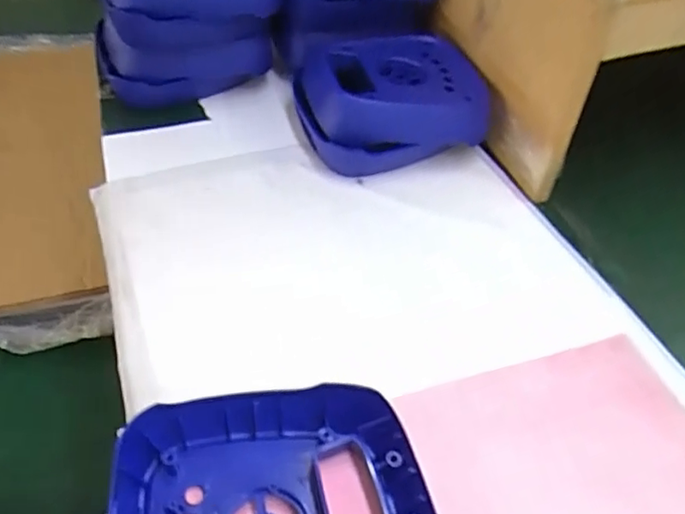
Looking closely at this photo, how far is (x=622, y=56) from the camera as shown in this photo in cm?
49.3

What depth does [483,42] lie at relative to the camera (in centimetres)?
64.1

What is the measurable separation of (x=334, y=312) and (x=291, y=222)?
11.3cm

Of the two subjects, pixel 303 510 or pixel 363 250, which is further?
pixel 363 250

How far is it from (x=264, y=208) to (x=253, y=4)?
0.254 metres

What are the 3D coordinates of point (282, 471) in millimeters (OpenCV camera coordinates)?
(-38, 135, 368)

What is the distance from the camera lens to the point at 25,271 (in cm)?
151.7

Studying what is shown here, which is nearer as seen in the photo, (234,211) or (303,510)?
(303,510)

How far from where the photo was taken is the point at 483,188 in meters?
0.595

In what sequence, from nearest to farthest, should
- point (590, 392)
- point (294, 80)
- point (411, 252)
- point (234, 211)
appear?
1. point (590, 392)
2. point (234, 211)
3. point (411, 252)
4. point (294, 80)

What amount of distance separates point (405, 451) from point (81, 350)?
3.558 feet

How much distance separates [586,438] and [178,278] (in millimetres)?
377

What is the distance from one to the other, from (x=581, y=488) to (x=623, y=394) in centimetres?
8.8

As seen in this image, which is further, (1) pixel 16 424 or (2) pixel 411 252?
(1) pixel 16 424

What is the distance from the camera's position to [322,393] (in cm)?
38.1

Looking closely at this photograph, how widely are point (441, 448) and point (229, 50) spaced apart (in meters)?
0.486

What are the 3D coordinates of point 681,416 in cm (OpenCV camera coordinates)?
(24.0, 11.3, 42.7)

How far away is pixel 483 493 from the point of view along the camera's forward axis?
0.371 metres

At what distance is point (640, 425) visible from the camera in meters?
0.418

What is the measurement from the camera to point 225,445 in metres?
0.384

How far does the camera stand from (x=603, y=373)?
0.448 m

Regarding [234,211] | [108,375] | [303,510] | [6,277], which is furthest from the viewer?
[6,277]

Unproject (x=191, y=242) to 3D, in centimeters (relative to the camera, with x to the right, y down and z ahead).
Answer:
(-14.5, -1.4, 55.6)
